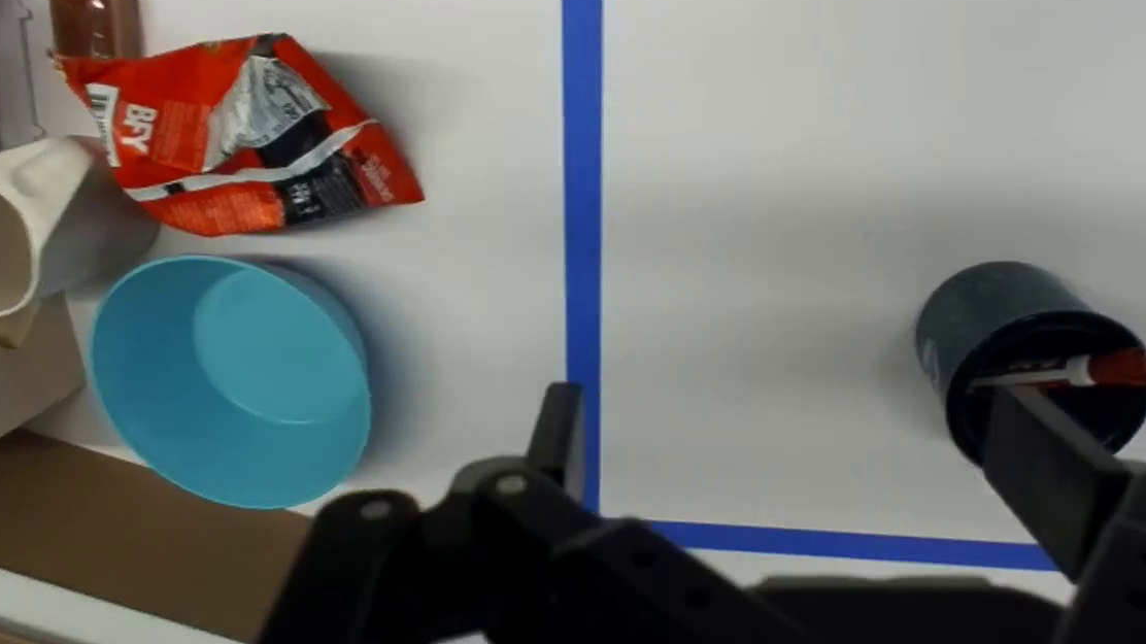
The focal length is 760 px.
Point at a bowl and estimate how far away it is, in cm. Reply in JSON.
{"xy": [235, 379], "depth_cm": 53.6}
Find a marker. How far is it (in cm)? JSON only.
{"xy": [1115, 369], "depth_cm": 38.7}
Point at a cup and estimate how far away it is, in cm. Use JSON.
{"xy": [991, 306], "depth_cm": 41.4}
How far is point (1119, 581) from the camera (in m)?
0.09
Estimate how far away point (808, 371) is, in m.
0.50
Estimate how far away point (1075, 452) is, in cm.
12.9
